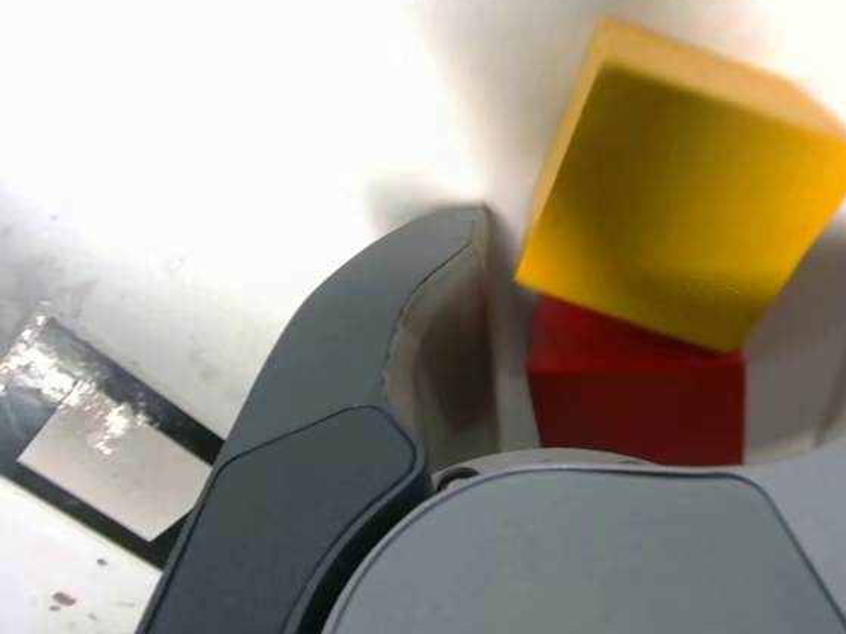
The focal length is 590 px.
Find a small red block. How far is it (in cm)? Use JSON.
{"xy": [616, 388], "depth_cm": 11.2}
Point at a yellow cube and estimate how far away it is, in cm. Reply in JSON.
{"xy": [693, 173], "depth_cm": 8.9}
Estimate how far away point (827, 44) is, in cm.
11.0
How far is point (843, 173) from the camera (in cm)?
8.5
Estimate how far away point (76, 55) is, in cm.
13.6
